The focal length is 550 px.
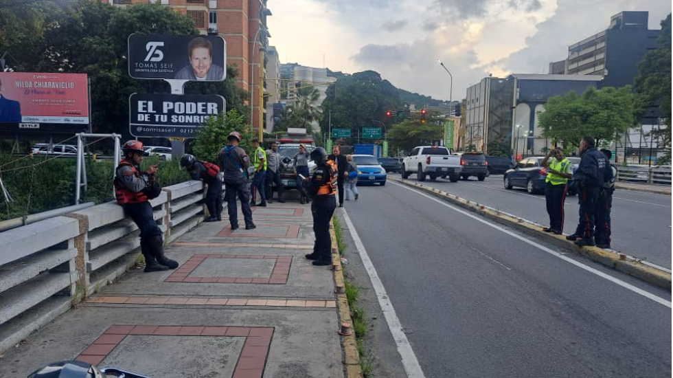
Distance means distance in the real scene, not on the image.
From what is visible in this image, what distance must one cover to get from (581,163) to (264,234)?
5.51 m

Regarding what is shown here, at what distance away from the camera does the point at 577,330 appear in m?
5.48

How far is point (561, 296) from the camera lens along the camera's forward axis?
6.67 m

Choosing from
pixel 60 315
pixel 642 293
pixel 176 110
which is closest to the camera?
pixel 60 315

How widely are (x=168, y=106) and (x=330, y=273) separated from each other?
8.44 m

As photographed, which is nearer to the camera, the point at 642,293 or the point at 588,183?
the point at 642,293

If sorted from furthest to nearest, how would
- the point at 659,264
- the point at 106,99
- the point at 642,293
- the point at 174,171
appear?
1. the point at 106,99
2. the point at 174,171
3. the point at 659,264
4. the point at 642,293

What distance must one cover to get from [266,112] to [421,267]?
70.3 metres

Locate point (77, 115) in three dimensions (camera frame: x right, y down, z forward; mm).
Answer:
(-7496, -2115, 16016)

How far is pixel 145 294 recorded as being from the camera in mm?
5977

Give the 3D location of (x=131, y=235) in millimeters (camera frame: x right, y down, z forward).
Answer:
(-2747, 621, 7422)

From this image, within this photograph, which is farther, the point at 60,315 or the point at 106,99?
the point at 106,99

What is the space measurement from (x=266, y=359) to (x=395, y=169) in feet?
145

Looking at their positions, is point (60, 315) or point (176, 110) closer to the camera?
point (60, 315)

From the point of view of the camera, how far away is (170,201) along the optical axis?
866 cm

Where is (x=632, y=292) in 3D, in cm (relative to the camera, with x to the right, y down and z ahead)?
(367, 128, 688)

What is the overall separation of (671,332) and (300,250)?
502 centimetres

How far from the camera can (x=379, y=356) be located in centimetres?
481

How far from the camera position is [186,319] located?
518cm

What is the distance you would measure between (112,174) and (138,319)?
383cm

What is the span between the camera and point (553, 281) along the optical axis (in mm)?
7402

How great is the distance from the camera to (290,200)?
16844 millimetres

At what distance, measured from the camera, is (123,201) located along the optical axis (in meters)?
6.57
